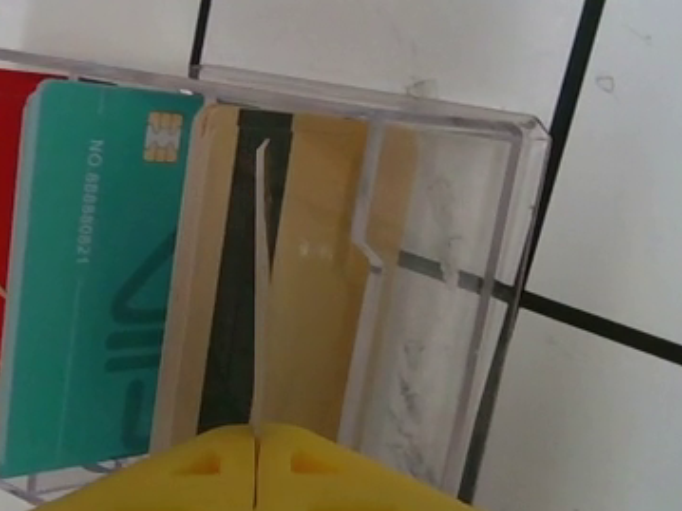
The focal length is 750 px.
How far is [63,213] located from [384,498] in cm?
10.0

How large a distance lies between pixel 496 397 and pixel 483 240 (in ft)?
0.12

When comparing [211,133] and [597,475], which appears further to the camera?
[597,475]

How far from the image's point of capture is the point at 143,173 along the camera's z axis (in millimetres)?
157

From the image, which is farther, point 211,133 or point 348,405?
point 348,405

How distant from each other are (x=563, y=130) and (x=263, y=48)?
78 millimetres

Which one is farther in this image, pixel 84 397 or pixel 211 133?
pixel 84 397

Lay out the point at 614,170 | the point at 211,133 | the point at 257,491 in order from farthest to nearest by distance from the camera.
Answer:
the point at 614,170
the point at 211,133
the point at 257,491

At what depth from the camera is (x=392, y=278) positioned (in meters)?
0.17

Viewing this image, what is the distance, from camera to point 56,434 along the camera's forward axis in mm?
163

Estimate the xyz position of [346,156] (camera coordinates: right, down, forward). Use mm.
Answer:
(1, -20, 155)

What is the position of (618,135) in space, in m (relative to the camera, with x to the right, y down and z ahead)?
(0.055, -0.024, 0.155)

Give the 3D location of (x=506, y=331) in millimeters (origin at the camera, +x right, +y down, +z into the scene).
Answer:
(35, 16, 172)

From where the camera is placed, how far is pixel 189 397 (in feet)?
0.48

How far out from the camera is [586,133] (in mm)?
158

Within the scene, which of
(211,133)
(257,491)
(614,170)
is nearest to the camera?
(257,491)

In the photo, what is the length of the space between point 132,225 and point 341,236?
0.04m

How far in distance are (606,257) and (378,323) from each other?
0.05 meters

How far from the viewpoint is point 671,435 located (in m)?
0.16

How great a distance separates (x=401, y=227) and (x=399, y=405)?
43 mm

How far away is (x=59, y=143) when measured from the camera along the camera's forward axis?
0.14 metres

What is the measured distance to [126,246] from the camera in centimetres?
15.9

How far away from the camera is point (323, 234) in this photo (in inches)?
6.14
